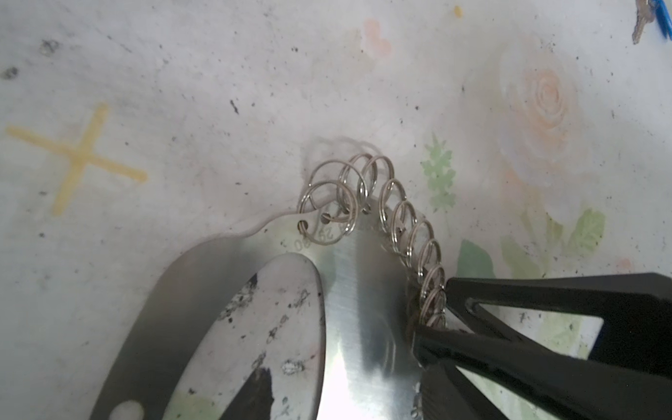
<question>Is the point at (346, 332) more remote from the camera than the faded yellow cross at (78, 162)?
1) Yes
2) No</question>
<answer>1</answer>
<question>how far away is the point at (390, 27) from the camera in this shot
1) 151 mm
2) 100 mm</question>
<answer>1</answer>
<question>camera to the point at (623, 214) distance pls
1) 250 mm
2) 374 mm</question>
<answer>1</answer>
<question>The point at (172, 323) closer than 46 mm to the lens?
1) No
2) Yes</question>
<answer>1</answer>
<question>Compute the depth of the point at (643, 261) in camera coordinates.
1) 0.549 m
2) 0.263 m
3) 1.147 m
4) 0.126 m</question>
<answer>2</answer>
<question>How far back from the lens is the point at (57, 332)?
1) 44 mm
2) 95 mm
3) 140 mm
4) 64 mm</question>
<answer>2</answer>
